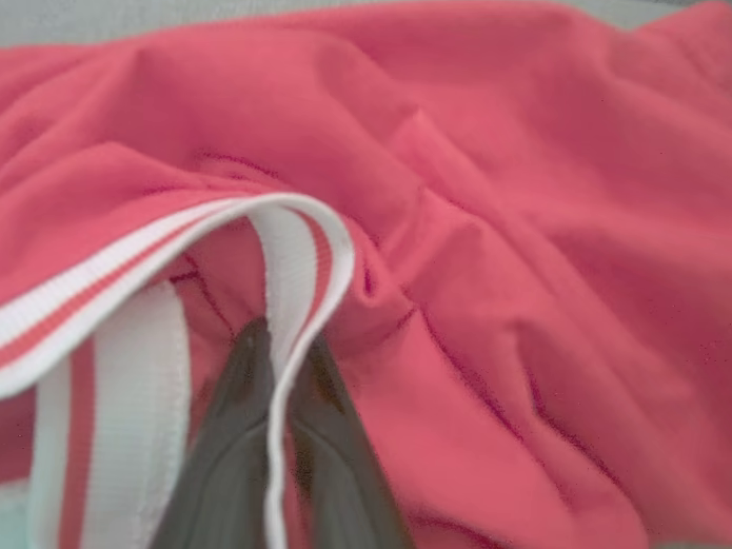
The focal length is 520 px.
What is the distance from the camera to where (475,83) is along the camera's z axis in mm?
131

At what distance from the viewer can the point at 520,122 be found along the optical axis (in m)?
0.13

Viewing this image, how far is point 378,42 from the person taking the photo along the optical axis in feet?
0.43

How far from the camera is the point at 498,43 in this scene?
0.13 metres

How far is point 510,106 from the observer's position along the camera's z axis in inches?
5.14

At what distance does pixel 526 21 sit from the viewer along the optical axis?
0.13 meters

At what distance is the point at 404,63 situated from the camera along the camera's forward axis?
0.13 metres

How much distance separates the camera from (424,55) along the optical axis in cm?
13.0

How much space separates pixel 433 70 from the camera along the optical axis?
0.430 feet
